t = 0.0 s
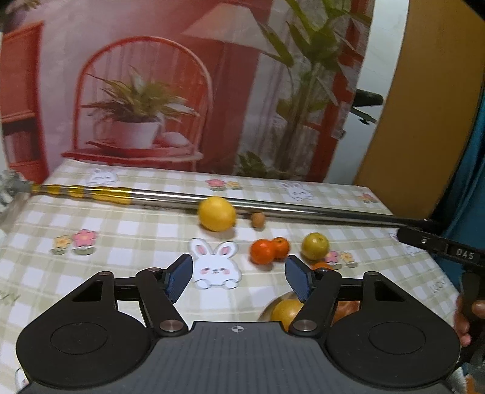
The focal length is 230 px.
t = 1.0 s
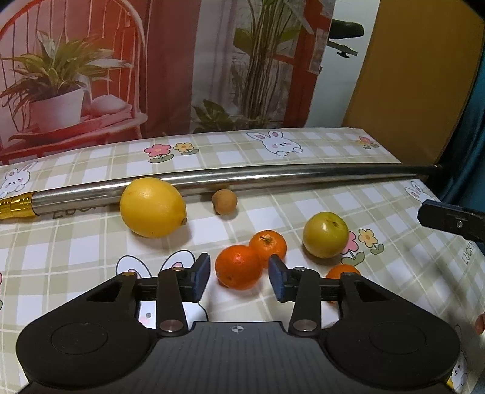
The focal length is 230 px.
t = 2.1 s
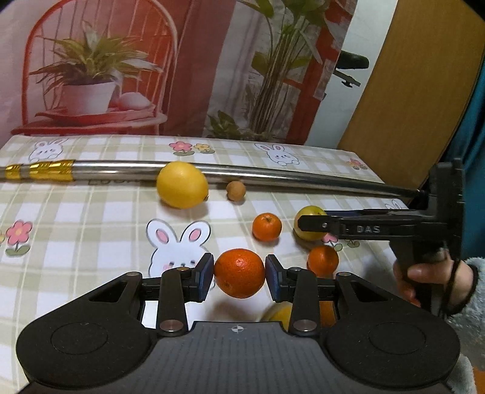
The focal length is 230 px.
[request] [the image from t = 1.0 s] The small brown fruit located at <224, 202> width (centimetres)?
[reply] 2.6 cm
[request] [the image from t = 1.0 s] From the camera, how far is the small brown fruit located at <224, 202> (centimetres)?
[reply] 22.9 cm
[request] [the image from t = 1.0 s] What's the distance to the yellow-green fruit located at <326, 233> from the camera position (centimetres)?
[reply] 19.1 cm
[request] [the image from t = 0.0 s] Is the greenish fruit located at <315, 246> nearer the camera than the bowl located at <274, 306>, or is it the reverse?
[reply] The bowl
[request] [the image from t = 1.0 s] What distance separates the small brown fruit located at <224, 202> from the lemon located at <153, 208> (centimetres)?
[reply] 7.6 cm
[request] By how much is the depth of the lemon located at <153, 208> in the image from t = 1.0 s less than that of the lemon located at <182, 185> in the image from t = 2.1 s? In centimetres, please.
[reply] 6.4 cm
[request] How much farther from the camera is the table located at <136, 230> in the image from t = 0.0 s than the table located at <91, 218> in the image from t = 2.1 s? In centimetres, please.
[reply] 11.1 cm
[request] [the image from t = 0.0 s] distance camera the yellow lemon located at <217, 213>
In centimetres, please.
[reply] 34.3 cm
